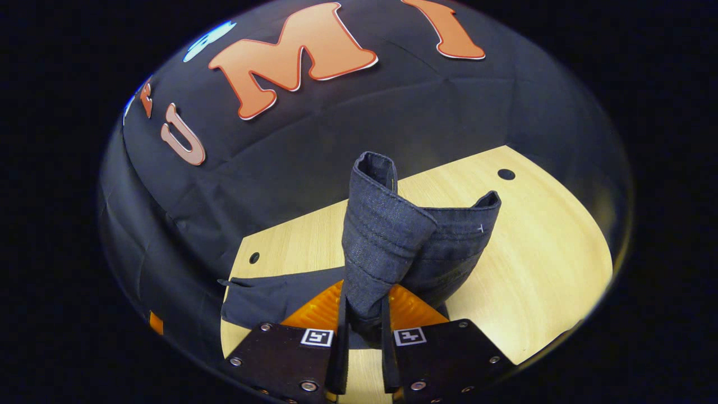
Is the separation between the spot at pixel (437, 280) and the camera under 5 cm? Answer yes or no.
no
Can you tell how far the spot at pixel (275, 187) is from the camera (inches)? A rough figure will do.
21 in
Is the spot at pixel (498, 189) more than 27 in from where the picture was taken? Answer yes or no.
no
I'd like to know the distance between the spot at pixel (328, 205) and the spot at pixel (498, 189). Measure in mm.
538 mm
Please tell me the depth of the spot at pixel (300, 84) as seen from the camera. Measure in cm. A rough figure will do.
30 cm
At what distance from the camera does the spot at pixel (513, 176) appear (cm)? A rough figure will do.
39 cm
